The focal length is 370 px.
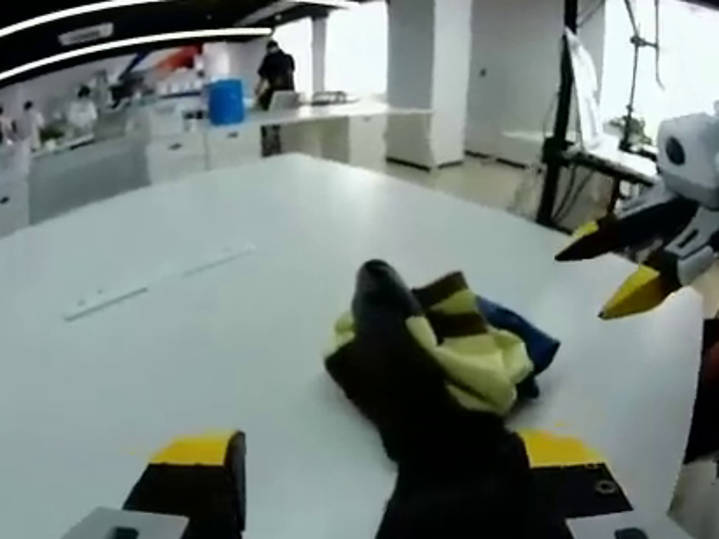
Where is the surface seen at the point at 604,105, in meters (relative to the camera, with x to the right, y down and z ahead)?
(2.899, -1.988, 3.416)

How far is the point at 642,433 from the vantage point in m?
0.225

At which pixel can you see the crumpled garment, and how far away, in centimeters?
(438, 364), 22.6 centimeters

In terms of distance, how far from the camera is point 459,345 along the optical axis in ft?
0.830

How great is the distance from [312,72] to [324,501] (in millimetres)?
6685

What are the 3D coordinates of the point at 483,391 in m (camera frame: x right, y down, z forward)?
(0.078, 0.077, 0.217)

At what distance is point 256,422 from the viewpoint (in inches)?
10.36

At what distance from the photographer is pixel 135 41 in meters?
4.464

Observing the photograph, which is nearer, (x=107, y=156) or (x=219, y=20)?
(x=107, y=156)

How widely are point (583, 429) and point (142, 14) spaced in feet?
21.980

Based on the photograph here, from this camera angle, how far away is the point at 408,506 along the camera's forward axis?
191mm

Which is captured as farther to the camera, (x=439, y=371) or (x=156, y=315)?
(x=156, y=315)

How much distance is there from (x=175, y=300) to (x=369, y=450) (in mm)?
305

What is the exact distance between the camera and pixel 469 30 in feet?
12.530

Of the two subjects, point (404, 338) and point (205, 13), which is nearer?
point (404, 338)

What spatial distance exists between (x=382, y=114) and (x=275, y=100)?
1.114m

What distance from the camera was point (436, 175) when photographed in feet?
13.272

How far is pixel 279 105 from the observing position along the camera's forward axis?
342.7 cm

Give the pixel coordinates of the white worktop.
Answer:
(9,392)
